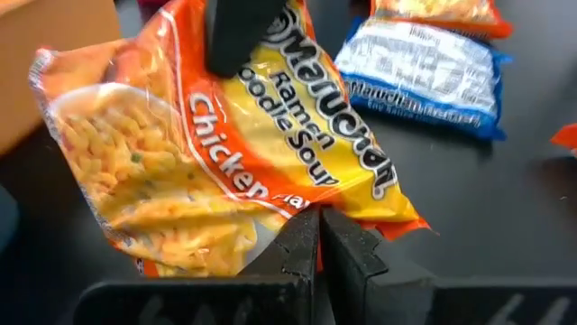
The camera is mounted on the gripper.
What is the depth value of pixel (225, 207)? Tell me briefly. 9.4cm or so.
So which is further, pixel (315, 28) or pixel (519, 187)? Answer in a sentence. My answer is pixel (315, 28).
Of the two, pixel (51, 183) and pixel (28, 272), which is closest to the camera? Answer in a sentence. Pixel (28, 272) is closer.
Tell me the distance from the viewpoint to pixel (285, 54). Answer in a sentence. It's about 10.5cm away.
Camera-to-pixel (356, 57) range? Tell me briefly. Roughly 23.6cm from the viewpoint.
